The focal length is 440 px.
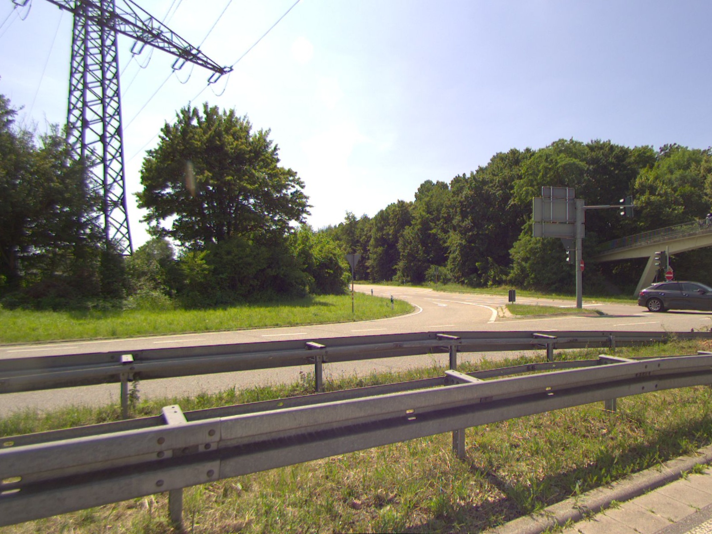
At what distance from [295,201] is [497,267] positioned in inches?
1633

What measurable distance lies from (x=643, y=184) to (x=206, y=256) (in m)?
50.8

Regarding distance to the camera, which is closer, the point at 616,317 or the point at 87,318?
the point at 87,318

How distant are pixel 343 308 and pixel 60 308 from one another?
11.5 m

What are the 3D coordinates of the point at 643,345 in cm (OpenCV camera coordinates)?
(563, 148, 821)

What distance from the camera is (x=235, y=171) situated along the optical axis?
84.5 feet

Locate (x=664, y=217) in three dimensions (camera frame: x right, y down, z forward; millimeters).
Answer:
(35308, -5426, 47900)

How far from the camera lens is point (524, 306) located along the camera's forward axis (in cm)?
2188

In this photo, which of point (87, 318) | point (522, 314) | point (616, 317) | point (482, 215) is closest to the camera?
point (87, 318)

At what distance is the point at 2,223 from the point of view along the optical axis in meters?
20.5

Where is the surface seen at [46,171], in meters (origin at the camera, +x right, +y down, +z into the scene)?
(-13.46, -4.02, 20.16)

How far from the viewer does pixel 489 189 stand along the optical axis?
63.0m

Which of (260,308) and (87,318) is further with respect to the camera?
(260,308)

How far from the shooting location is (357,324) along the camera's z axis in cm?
1563

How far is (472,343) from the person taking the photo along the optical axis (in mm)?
6798

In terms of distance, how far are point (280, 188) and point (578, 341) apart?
2680cm

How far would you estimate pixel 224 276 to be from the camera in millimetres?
23331

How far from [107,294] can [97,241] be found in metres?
2.86

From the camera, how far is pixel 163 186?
30380mm

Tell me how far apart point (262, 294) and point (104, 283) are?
7.22 metres

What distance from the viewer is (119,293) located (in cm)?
2079

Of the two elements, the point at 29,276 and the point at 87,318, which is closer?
the point at 87,318

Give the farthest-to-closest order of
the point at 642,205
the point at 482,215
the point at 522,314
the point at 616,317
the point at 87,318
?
1. the point at 482,215
2. the point at 642,205
3. the point at 522,314
4. the point at 616,317
5. the point at 87,318
